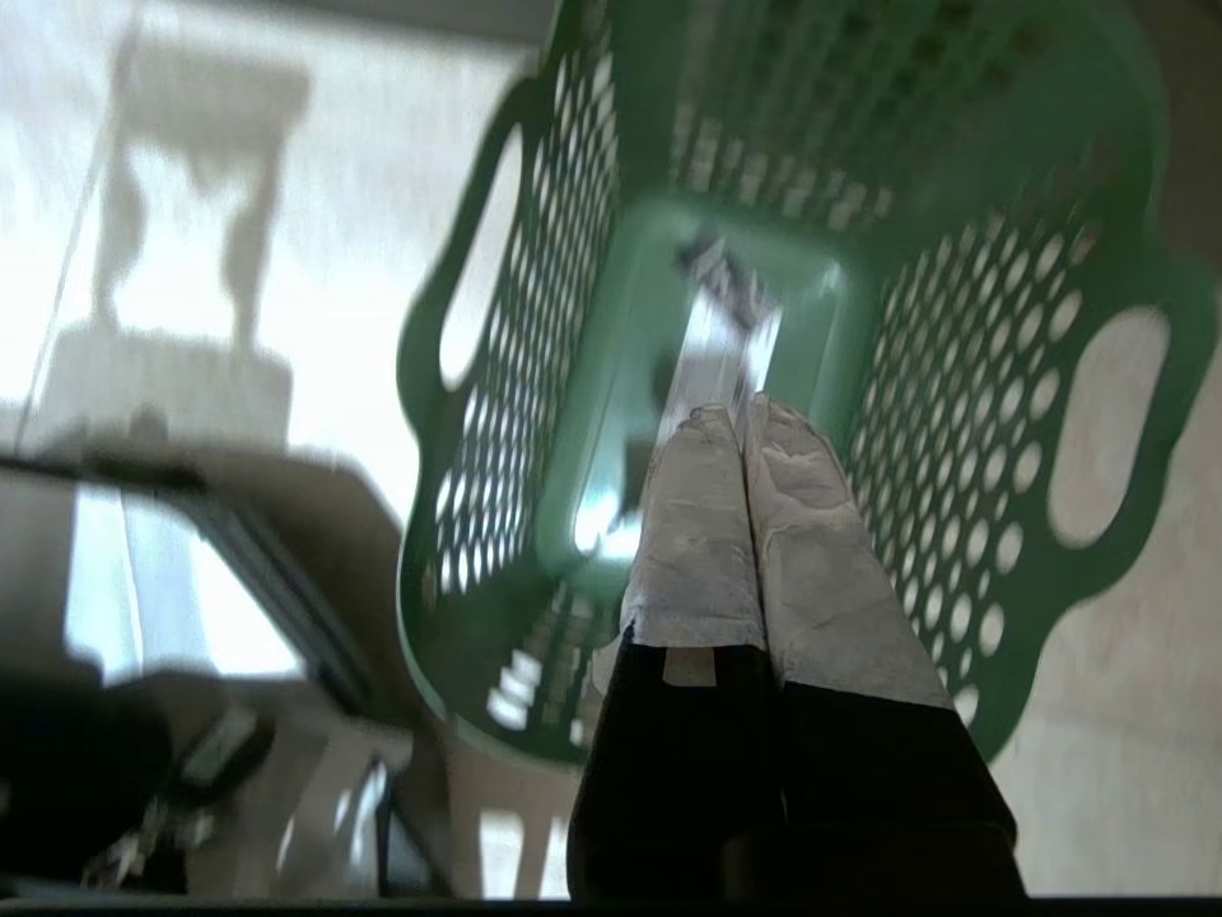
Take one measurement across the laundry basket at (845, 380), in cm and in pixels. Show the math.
Physical size: about 30.1 cm
Opposite edges: (399, 380), (1200, 380)
Size in the image = 1200 - 399 = 801 px
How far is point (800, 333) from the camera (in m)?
0.67
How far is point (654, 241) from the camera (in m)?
0.65
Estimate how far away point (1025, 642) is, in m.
0.36
